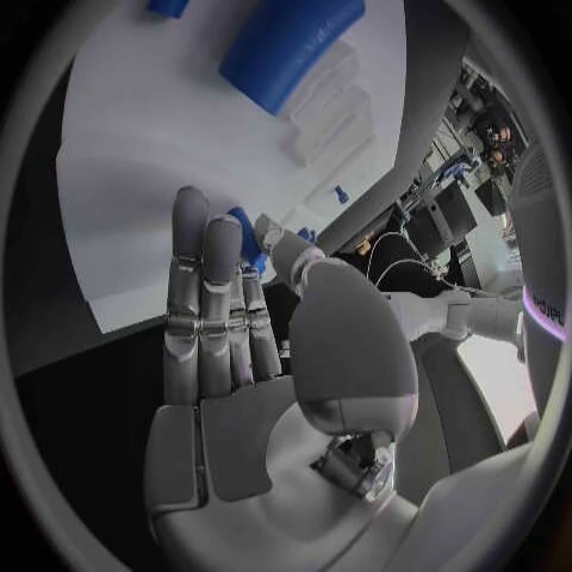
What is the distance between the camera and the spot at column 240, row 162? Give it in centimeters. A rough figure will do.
approx. 10 cm
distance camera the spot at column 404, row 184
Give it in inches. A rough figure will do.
approx. 16 in
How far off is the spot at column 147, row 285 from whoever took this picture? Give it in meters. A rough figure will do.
approx. 0.14 m
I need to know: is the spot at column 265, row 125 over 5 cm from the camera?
yes
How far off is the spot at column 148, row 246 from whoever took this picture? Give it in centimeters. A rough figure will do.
approx. 11 cm
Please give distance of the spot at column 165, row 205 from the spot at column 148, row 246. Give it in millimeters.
approx. 37 mm
